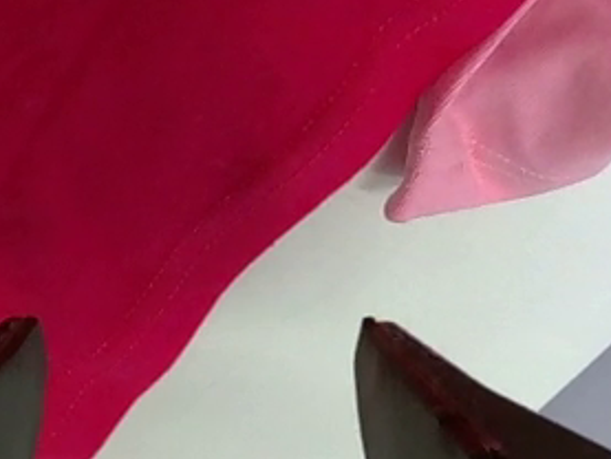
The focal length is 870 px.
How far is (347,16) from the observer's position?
17.1 cm

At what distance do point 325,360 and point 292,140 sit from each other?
0.313 ft

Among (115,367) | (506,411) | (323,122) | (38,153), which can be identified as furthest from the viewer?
(115,367)

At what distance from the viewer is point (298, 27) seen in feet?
0.549

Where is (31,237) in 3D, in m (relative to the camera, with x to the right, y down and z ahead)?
(-0.055, 0.002, 0.170)

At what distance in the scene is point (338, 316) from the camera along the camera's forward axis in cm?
24.8

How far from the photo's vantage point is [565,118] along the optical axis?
19.5 cm

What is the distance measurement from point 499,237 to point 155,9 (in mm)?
144

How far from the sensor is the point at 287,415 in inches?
10.73

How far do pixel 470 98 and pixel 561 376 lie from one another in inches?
7.63

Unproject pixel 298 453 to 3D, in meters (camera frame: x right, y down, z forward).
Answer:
(-0.003, 0.075, 0.293)

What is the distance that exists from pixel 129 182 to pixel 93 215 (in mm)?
10

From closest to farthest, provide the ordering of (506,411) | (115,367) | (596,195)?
(506,411)
(115,367)
(596,195)

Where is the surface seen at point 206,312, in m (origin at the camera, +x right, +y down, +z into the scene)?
(-0.024, 0.020, 0.209)

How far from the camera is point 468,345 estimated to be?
299 millimetres

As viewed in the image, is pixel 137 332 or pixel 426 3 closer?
pixel 426 3

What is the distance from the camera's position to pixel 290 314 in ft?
0.773

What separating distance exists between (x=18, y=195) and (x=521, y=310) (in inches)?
7.49

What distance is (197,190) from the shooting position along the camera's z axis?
183 millimetres

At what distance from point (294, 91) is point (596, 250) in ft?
0.522

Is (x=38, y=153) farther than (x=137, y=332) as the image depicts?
No

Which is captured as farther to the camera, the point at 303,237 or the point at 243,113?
the point at 303,237

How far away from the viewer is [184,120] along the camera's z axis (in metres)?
0.169
